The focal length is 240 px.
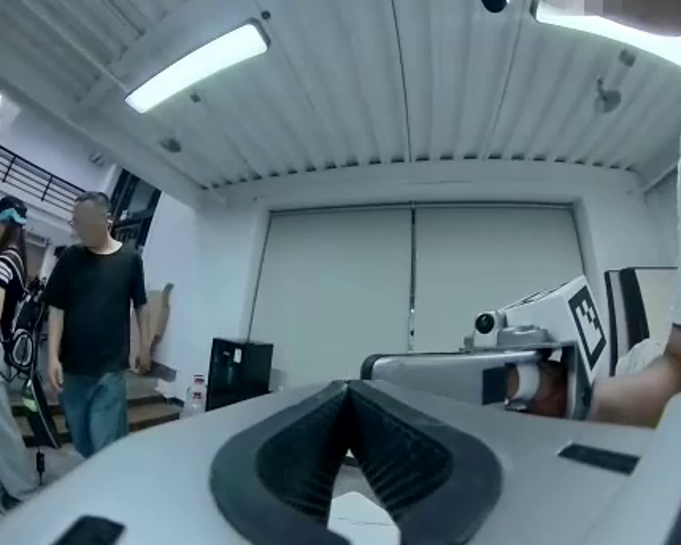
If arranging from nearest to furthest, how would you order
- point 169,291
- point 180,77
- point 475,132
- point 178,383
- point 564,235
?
point 180,77
point 475,132
point 564,235
point 178,383
point 169,291

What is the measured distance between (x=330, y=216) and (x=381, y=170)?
2.559 feet

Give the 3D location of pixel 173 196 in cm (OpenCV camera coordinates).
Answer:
(-220.7, -99.3, 272.3)

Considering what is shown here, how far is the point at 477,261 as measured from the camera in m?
2.18

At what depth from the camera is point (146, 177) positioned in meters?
2.31

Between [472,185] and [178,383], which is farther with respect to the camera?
[178,383]

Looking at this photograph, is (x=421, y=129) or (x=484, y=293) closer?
(x=421, y=129)

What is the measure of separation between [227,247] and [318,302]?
54.37 inches

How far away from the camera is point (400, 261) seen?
2.39 meters

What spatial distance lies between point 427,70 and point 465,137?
77.5 cm

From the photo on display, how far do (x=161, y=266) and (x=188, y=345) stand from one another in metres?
1.37

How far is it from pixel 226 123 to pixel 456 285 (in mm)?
2675

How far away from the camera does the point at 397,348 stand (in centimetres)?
222.3

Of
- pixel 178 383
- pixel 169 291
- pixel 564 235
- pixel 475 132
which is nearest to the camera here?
pixel 475 132

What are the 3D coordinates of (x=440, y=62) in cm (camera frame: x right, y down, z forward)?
(64.9, -137.2, 118.2)

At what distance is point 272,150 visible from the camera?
2259 mm

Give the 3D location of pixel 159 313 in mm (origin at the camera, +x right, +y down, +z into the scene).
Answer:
(-2449, 572, 2798)

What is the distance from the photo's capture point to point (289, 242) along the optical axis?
280.6 centimetres

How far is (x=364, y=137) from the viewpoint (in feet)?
6.57

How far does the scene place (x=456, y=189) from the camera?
2.16m

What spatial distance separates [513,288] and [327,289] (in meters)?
1.89

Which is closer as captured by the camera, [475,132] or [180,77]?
[180,77]

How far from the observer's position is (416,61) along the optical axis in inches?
47.50
